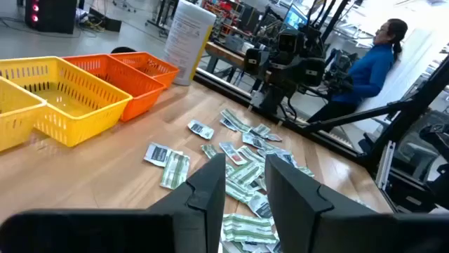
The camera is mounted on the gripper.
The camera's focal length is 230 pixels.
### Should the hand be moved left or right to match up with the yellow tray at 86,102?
From what I can see, left.

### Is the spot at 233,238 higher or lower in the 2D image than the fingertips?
The spot at 233,238 is lower in the 2D image.

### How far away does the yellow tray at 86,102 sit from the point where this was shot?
I'd say 14.9 inches.

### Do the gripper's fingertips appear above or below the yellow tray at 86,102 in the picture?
The gripper's fingertips appear below the yellow tray at 86,102 in the picture.

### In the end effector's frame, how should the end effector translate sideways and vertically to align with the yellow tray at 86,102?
It's 9.7 inches left and 1.3 inches down.

